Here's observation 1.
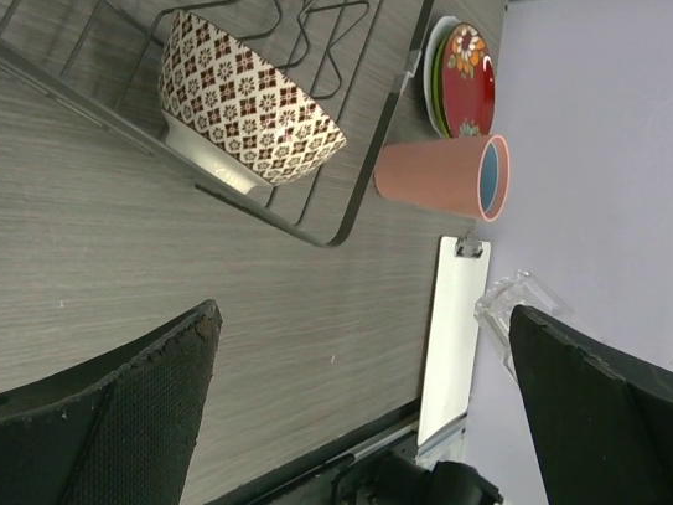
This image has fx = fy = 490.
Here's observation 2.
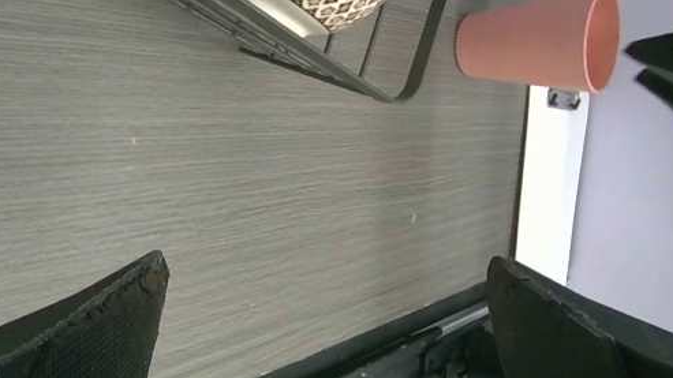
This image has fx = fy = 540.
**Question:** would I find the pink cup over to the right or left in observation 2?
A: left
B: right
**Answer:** B

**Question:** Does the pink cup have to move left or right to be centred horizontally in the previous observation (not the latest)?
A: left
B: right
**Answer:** A

